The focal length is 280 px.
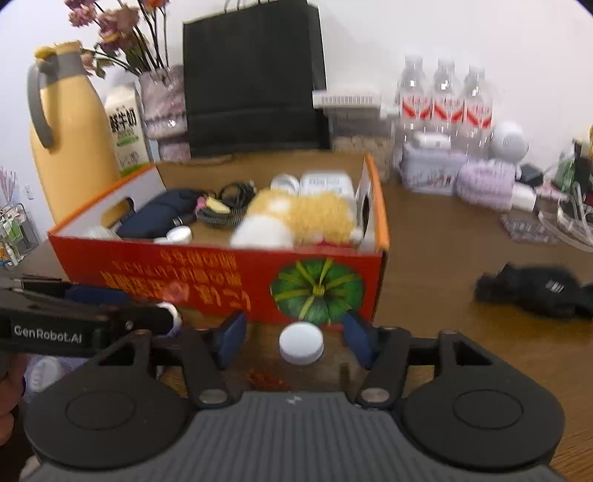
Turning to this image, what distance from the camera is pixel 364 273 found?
155mm

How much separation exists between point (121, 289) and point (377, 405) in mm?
245

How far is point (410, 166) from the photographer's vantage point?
0.39m

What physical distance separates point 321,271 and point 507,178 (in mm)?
366

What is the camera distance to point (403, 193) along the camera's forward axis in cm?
38.9

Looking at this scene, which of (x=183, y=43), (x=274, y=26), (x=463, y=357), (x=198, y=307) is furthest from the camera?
(x=183, y=43)

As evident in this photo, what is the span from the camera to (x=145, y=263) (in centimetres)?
18.6

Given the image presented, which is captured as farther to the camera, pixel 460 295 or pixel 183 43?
pixel 183 43

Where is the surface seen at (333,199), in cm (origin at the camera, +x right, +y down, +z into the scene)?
(3.3, -4.6, 25.1)

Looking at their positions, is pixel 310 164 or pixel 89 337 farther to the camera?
pixel 310 164

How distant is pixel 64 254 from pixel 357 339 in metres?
0.29

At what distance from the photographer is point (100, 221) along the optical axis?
28.4cm

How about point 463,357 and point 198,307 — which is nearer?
point 463,357

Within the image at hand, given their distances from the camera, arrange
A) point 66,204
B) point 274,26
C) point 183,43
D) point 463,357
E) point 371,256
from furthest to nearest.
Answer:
point 183,43 > point 274,26 > point 66,204 > point 371,256 > point 463,357

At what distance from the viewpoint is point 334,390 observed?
15.1 cm

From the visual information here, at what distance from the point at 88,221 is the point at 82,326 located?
9.75 inches

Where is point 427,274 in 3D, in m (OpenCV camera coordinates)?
(0.119, 0.023, 0.233)

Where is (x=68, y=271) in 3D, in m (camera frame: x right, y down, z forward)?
(-0.256, 0.024, 0.232)

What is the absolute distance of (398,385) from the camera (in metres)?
0.06

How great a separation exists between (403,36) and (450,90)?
0.13 m

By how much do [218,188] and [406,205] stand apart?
26.8 cm

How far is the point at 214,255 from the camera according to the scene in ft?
0.55

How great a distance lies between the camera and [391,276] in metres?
0.24
